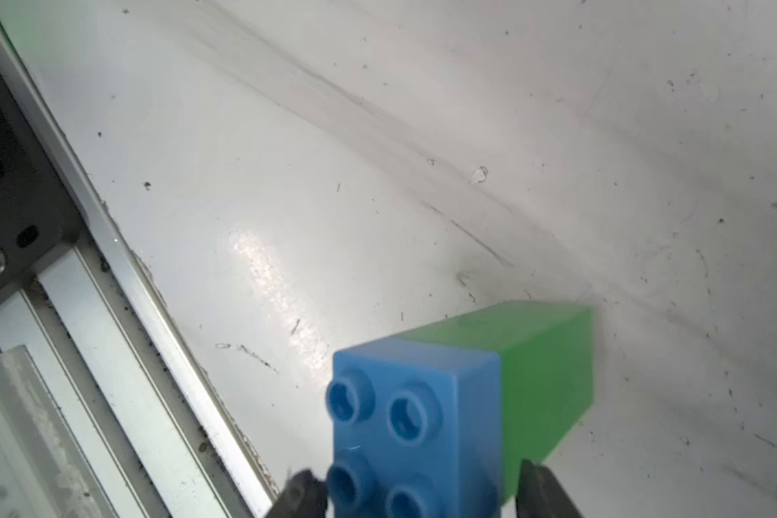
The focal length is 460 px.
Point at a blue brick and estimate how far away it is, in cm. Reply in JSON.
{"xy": [411, 394], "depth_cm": 8.4}
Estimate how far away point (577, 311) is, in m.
0.169
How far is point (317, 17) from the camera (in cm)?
19.7
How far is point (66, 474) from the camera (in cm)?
19.1
